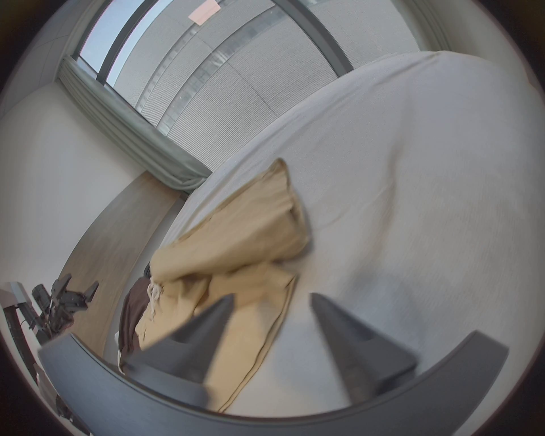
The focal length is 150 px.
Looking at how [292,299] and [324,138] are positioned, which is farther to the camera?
[324,138]

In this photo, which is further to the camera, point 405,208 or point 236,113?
point 236,113

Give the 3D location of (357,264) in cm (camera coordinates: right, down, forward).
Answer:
(5.6, 3.0, 8.5)

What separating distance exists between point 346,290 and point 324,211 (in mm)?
73

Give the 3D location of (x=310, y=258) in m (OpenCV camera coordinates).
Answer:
(0.030, 0.032, 0.113)

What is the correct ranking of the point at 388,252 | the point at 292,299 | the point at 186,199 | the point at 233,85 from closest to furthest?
the point at 388,252, the point at 292,299, the point at 233,85, the point at 186,199

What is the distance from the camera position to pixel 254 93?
2.593 ft

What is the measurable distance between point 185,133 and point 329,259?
1299 mm

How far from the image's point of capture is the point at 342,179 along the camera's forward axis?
139mm

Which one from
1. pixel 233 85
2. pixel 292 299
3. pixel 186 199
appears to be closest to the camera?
pixel 292 299

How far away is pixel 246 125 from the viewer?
0.928 m

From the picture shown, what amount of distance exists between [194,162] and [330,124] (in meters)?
1.183

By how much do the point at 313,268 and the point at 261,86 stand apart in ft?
3.733

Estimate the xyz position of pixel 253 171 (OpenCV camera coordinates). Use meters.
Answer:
(-0.046, -0.117, 0.355)

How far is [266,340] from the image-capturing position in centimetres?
9.2

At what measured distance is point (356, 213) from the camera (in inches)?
4.21

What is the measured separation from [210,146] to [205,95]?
1.232 ft

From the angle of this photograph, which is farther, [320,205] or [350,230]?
[320,205]

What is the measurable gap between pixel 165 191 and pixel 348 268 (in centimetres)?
140.7

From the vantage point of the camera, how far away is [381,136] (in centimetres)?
13.2

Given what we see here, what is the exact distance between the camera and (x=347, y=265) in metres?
0.089

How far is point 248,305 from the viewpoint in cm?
12.3

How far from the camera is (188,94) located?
74.3 cm
